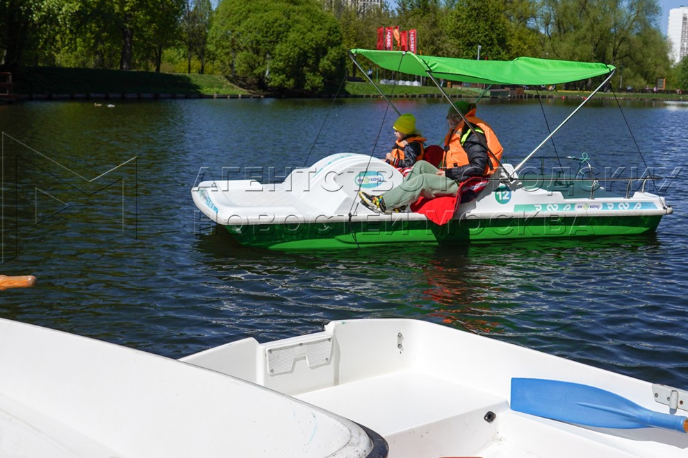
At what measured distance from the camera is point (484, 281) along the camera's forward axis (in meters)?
12.0

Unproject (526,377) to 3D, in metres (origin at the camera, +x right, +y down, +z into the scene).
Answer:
(1.27, 1.04, 5.57)

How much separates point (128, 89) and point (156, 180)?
39.3 metres

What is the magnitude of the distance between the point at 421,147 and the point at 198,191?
3.97m

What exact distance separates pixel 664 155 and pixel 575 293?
22.1 metres

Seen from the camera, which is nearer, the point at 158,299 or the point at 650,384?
the point at 650,384

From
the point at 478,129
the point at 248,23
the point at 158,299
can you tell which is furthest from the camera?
the point at 248,23

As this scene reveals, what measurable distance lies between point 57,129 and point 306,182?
1980 cm

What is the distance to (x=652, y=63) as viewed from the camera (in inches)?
2907

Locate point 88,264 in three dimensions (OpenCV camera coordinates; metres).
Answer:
(-3.88, 0.54, 12.03)

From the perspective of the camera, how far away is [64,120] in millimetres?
34298

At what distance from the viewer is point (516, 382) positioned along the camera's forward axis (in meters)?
5.43

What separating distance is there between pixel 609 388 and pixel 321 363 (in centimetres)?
202

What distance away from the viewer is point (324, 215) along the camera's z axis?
12.9 meters

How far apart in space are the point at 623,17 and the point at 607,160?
169 feet

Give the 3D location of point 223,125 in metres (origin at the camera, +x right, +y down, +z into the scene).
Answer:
(-5.61, -4.81, 36.62)

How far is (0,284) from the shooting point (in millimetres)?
5254

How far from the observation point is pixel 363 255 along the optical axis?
1309cm

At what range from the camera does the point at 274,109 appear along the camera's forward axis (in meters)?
50.7

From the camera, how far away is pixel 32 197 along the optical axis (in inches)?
675

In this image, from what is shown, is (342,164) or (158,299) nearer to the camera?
(158,299)

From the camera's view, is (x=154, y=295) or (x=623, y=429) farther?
(x=154, y=295)

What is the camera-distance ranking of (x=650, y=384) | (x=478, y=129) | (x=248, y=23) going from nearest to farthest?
(x=650, y=384) → (x=478, y=129) → (x=248, y=23)
